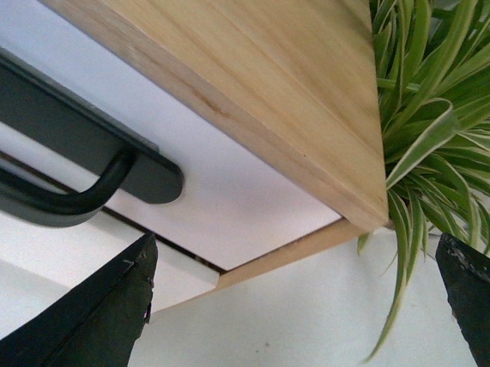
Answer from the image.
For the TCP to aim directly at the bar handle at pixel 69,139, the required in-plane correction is 7.2 centimetres left and 2.1 centimetres up.
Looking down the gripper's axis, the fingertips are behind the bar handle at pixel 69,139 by 2.6 centimetres.
